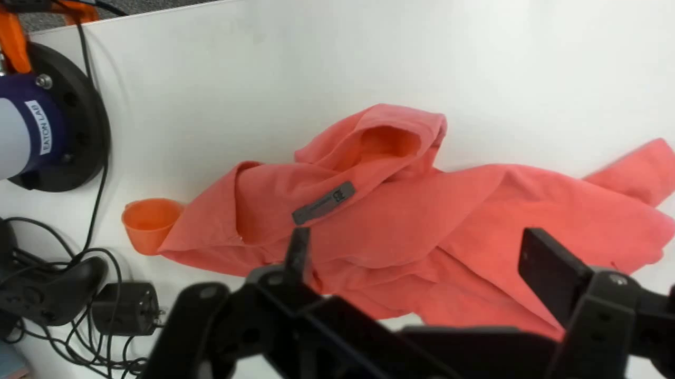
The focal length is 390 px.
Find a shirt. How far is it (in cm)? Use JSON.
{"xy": [437, 210], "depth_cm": 35.3}
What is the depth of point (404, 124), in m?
0.319
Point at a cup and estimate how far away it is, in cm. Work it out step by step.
Location: (143, 240)
Edge pixels: (133, 246), (159, 198)
Apparent size = sqrt((159 - 133)**2 + (246 - 198)**2) = 55 px
Physical size ~ 5.8 cm
Depth = focal length * physical size / apparent size = 390 * 5.8 / 55 = 41.1 cm
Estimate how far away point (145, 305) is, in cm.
46.6
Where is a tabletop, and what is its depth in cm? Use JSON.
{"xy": [211, 105], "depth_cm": 39.4}
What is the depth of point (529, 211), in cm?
36.9
